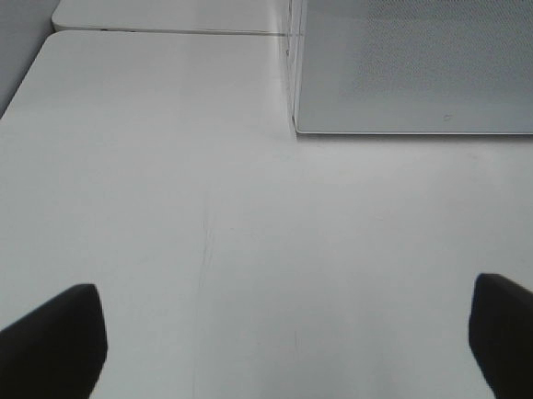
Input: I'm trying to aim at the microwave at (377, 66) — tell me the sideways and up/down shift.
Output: That's 9.7 centimetres right and 3.3 centimetres up.
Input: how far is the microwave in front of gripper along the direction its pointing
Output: 40.5 centimetres in the pointing direction.
